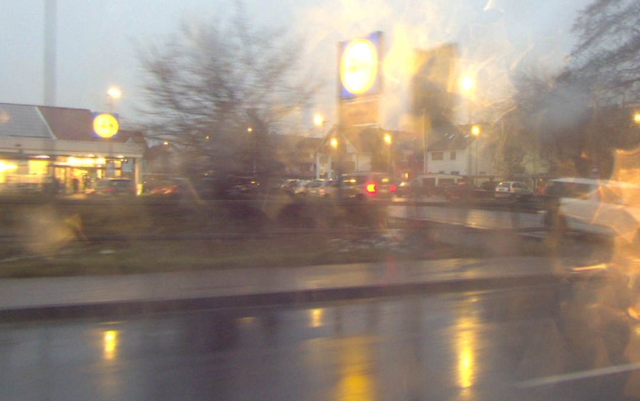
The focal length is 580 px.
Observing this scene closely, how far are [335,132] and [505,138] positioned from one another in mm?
10803

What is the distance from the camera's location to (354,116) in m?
19.9

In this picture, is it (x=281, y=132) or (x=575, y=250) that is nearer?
(x=575, y=250)

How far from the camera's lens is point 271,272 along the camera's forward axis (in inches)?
364

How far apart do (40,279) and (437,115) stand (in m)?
7.54

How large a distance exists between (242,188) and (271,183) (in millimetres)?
1129

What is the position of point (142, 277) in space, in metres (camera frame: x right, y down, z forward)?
(-2.66, 1.10, 8.69)

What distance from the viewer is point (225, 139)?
16.1 meters

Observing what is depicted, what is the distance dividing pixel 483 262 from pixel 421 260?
1159 mm

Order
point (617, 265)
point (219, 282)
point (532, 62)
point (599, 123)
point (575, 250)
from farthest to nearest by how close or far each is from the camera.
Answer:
1. point (532, 62)
2. point (599, 123)
3. point (575, 250)
4. point (617, 265)
5. point (219, 282)

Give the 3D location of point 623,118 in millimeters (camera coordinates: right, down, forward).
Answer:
(11499, -3000, 22360)

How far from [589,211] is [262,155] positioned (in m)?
9.35

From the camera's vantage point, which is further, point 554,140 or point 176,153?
point 554,140

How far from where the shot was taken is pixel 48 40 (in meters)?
15.4

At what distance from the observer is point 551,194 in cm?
1455

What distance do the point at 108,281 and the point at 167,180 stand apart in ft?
31.6

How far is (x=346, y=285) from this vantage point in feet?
27.5

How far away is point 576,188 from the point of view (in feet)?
52.6

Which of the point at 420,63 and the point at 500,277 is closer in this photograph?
the point at 500,277

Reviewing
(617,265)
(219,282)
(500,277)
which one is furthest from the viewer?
(617,265)

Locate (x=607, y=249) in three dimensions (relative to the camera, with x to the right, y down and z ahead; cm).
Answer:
(660, 106, 1361)

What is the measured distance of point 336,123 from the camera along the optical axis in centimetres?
2048

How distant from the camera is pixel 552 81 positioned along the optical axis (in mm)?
25742
